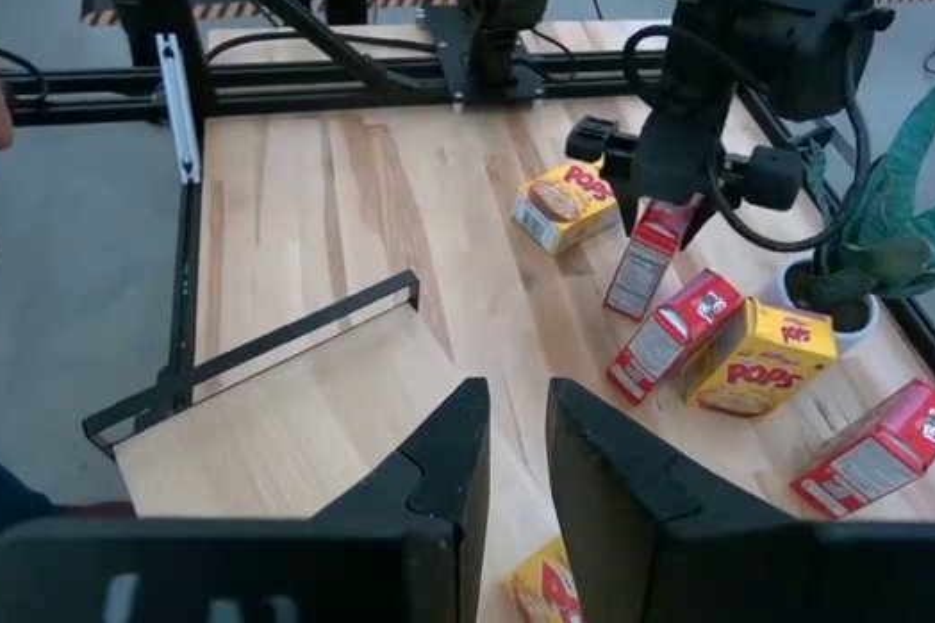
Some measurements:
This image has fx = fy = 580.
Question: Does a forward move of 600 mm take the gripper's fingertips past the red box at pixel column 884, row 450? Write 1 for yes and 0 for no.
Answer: 1

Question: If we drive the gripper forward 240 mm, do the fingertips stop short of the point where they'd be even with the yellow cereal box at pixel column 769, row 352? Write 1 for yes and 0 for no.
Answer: 1

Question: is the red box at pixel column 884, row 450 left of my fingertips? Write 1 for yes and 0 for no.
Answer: 0

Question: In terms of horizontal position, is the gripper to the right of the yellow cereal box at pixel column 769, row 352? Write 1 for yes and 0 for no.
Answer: 0

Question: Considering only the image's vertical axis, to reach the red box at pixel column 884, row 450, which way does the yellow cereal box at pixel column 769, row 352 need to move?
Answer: Down.

